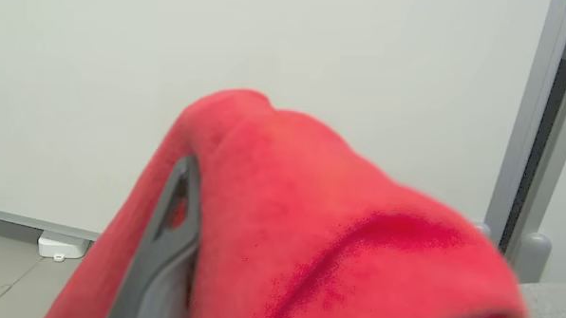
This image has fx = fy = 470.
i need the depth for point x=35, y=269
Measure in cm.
approximately 85.4 cm
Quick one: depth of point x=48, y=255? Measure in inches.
approximately 35.0 in
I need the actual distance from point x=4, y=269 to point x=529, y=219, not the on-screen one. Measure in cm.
approximately 90.6 cm
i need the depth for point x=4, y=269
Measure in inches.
approximately 33.1 in
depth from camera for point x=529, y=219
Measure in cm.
approximately 70.7 cm
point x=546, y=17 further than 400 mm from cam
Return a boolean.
true
